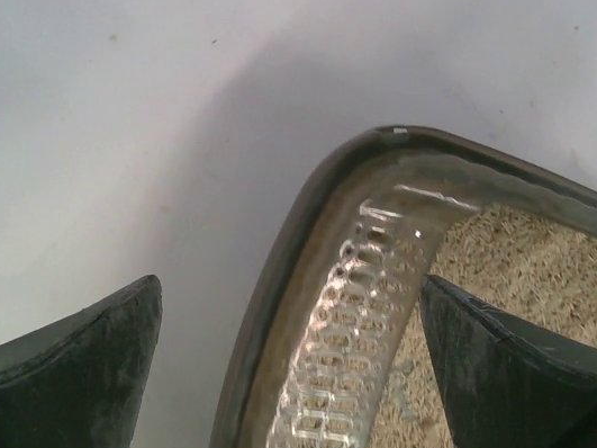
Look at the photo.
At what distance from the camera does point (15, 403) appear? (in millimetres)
70 millimeters.
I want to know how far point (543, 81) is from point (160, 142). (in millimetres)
259 millimeters.
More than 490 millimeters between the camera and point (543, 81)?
No.
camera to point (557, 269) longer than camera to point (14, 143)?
Yes.
